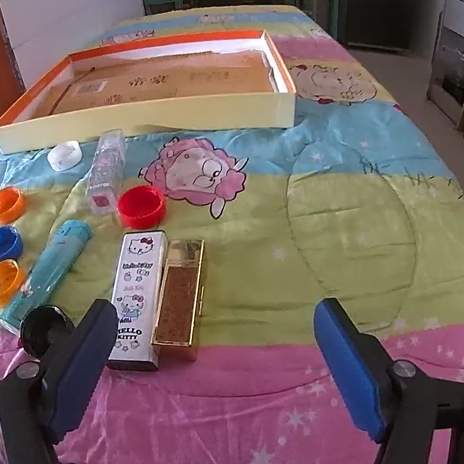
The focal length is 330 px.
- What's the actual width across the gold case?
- 1.9 centimeters
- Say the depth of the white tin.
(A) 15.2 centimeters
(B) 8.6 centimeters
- A
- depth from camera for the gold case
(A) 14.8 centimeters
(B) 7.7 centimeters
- A
